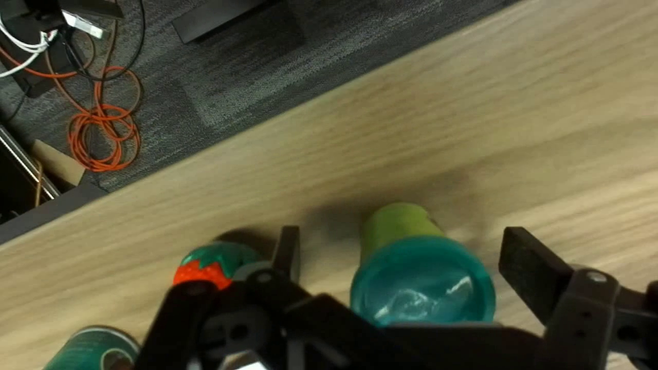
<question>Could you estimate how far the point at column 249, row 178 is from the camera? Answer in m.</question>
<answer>about 0.177 m</answer>
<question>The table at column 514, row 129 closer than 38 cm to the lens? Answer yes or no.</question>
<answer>yes</answer>
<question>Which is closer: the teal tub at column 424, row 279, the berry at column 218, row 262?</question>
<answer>the teal tub</answer>
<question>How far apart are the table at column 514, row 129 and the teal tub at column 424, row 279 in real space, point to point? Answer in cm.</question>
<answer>about 8.5 cm</answer>
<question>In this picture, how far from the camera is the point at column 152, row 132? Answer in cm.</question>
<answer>about 126.7 cm</answer>
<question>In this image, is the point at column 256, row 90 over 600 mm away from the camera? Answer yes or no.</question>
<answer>yes</answer>
